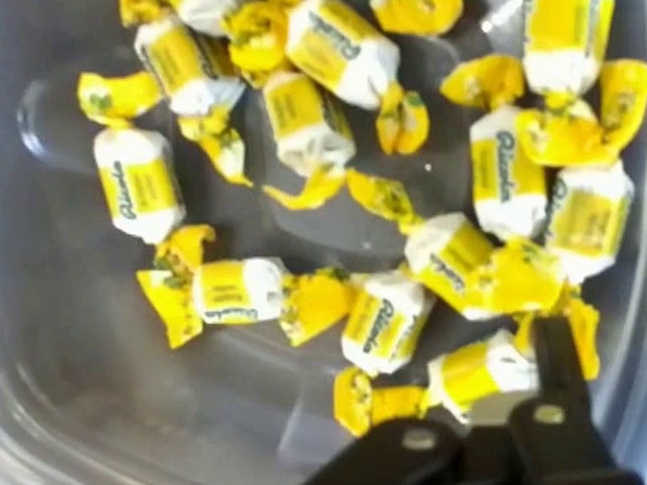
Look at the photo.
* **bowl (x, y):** x=81, y=396
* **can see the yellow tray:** No
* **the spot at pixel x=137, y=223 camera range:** 22.0 cm
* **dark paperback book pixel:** Dark paperback book not visible
